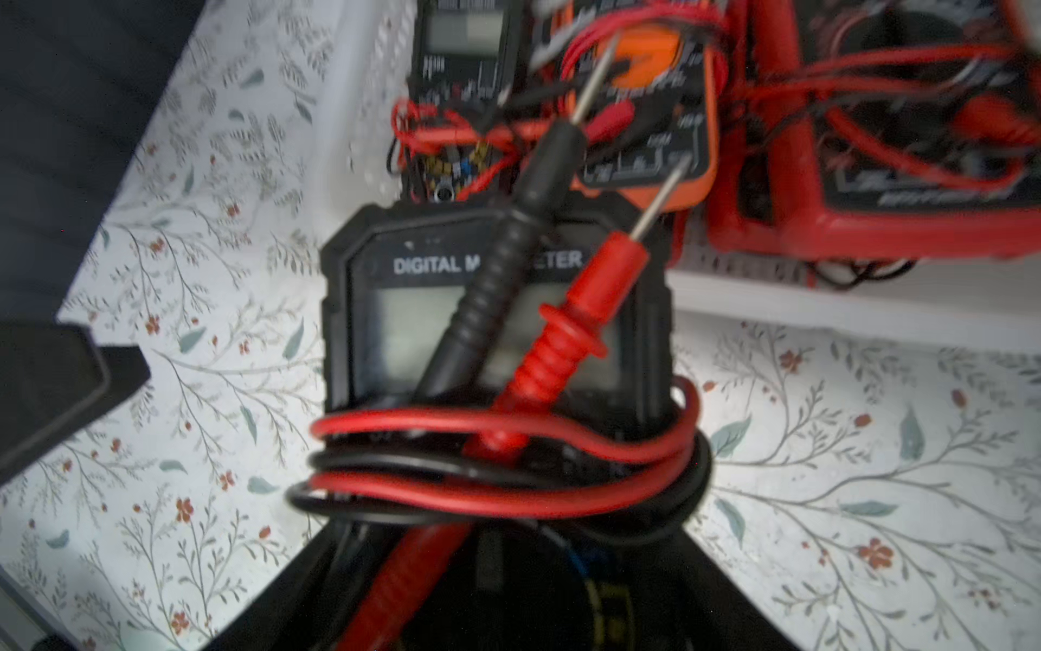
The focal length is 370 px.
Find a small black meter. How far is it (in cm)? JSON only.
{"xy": [471, 34], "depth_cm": 20.2}
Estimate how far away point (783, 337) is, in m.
0.238
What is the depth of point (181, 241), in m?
0.353
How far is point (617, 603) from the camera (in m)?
0.063
